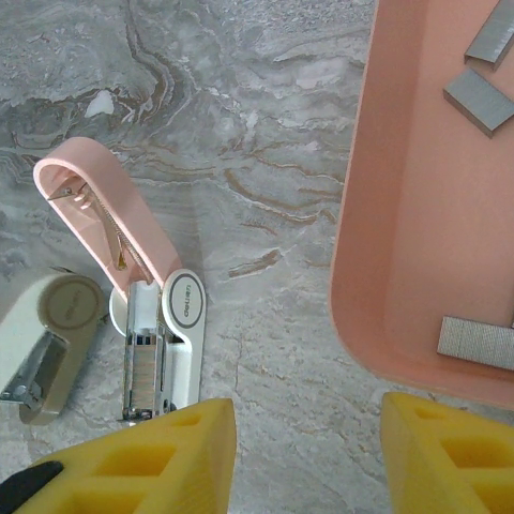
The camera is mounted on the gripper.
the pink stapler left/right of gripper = left
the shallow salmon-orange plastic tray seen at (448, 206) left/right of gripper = right
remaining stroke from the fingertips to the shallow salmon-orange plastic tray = 0.072 metres
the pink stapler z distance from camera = 0.157 metres
